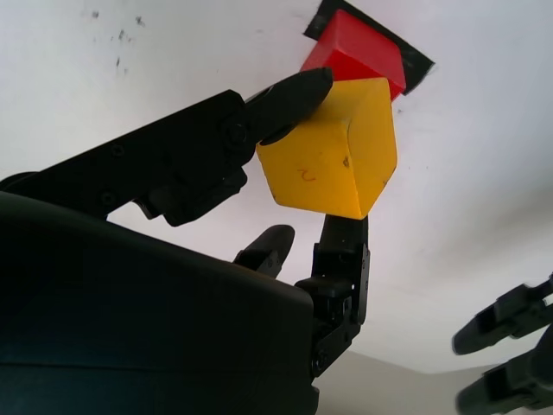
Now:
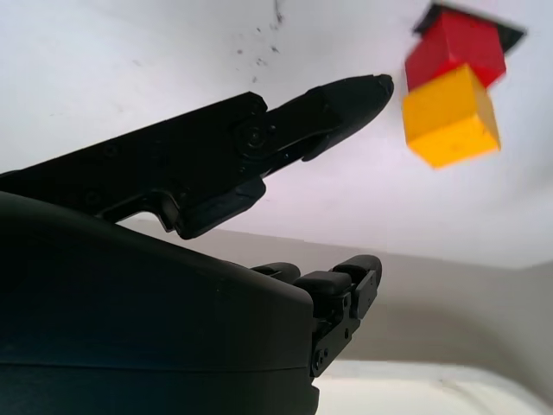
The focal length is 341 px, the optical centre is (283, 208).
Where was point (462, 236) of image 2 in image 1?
[375, 322]
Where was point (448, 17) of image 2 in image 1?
[342, 16]
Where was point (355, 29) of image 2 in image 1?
[238, 13]
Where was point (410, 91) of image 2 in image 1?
hidden
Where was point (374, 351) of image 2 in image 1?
out of view
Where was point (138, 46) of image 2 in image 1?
out of view
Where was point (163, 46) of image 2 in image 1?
out of view
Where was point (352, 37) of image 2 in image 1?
[235, 23]
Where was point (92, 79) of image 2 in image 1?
out of view
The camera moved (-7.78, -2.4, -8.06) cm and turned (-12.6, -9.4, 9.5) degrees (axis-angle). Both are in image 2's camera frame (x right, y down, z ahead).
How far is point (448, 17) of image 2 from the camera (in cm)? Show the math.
Same point in image 1: (342, 16)
Lens distortion: small
Corrected for the turn = (342, 16) rotated by (12.6, 9.4, -9.5) degrees = (370, -124)
Shift in y = -124 - 17 = -141 px
Pixels from centre = -124 - 208 = -332 px
Depth = (focal length · move down - pixels from centre · move ahead) / shift = (341 · (-2.4) - (-332) · (-8.06)) / (-141) = (-818.4 - 2675.92) / (-141) = -3494.32 / (-141) = 24.8 cm
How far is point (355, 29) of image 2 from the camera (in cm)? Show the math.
Same point in image 1: (238, 13)
Lens distortion: small
Corrected for the turn = (238, 13) rotated by (12.6, 9.4, -9.5) degrees = (248, -90)
Shift in y = -90 - 29 = -119 px
Pixels from centre = -90 - 208 = -298 px
Depth = (focal length · move down - pixels from centre · move ahead) / shift = (341 · (-2.4) - (-298) · (-8.06)) / (-119) = (-818.4 - 2401.88) / (-119) = -3220.28 / (-119) = 27.1 cm
